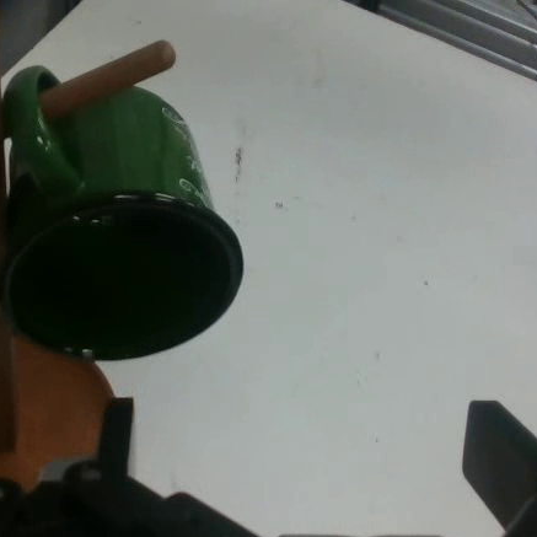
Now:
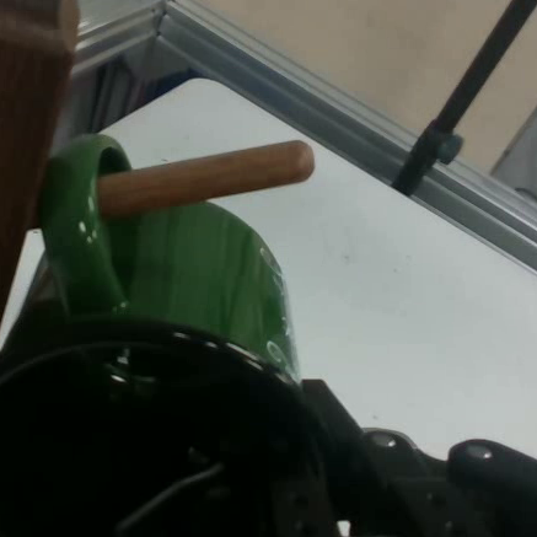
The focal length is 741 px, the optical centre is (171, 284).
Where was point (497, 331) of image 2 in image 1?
[461, 123]
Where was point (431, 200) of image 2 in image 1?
[403, 7]
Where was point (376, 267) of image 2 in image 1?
[347, 86]
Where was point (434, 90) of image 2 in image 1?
out of view
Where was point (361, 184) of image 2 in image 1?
[327, 9]
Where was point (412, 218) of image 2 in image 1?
[378, 32]
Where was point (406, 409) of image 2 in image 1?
[381, 207]
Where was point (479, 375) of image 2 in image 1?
[446, 166]
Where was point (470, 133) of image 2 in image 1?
out of view
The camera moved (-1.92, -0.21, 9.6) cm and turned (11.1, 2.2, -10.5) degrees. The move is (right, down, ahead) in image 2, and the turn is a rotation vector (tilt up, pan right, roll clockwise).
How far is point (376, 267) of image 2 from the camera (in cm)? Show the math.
In image 1: (347, 86)
Lens distortion: small
Without the rotation = (347, 86) rotated by (-11.1, -2.2, 10.5) degrees = (332, 265)
Disparity in x = 332 - 376 = -44 px
Pixels from centre = 332 - 171 = 161 px
Depth = (focal length * move right - pixels from centre * move ahead) / disparity = (741 * (-1.92) - 161 * 9.6) / (-44) = (-1422.72 - 1545.6) / (-44) = -2968.32 / (-44) = 67.5 cm
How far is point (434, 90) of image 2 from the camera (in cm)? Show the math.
In image 1: out of view, so can't triangulate
Depth ≈ 94.4 cm
